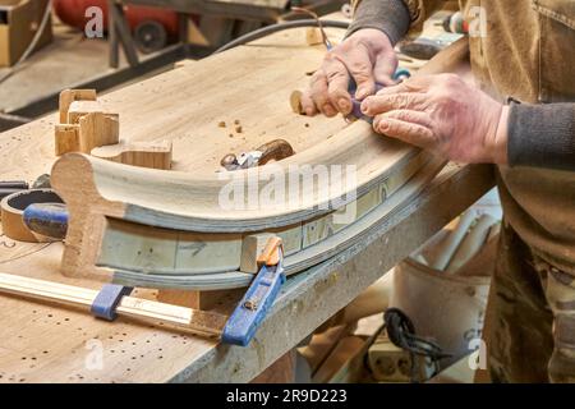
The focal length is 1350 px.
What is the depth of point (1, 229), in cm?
177.1
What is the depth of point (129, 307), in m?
1.600
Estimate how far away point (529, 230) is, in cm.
201.0
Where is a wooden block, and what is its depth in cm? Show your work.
Position in the image: (201, 298)
Edge pixels: (157, 298), (240, 298)
Size in the image = 240 - 157 = 83 px
True size ≈ 10.0 cm
Depth = focal length × true size / size in the image = 1350 × 10.0 / 83 = 162.7 cm
